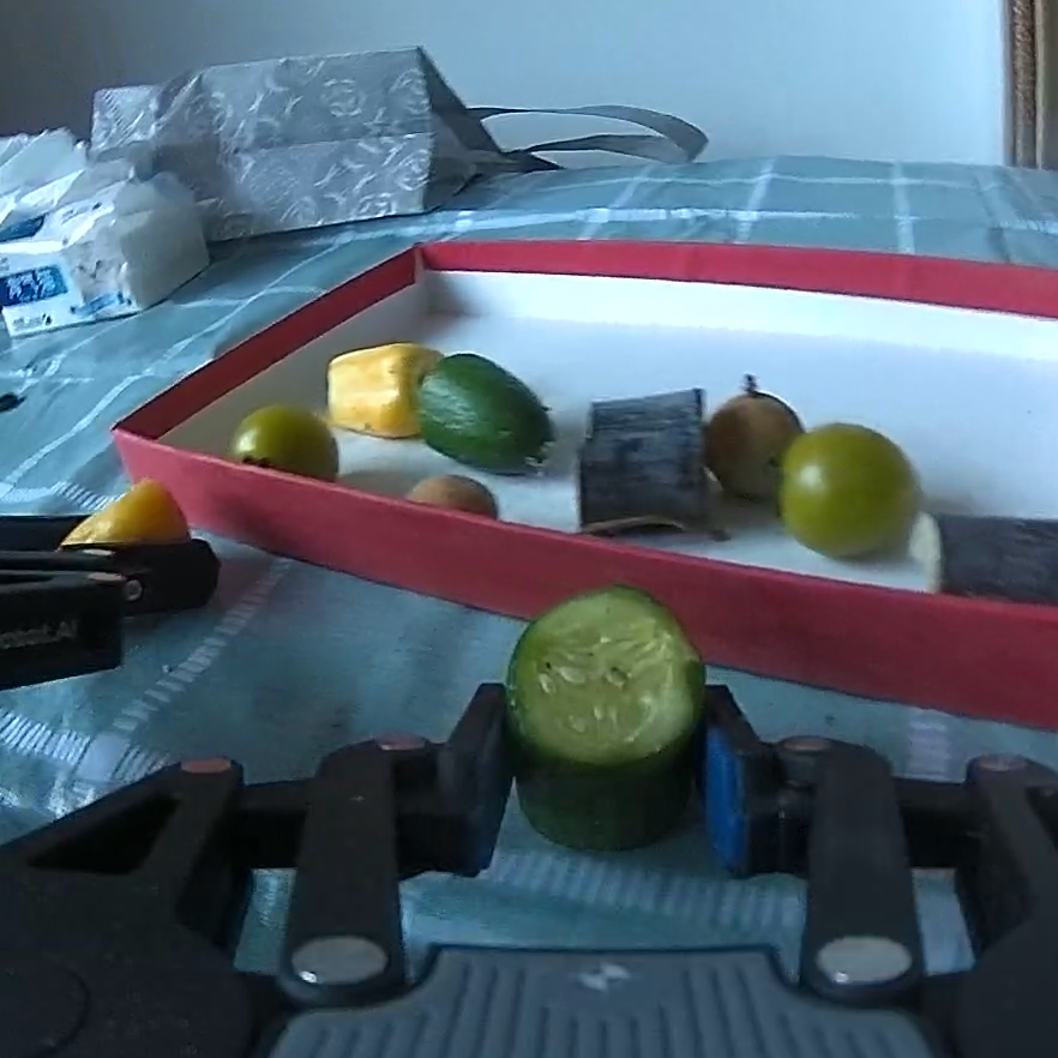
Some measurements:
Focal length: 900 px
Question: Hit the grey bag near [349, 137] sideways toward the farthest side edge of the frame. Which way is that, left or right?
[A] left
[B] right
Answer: [B]

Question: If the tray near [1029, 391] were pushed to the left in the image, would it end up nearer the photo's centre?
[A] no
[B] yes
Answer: [B]

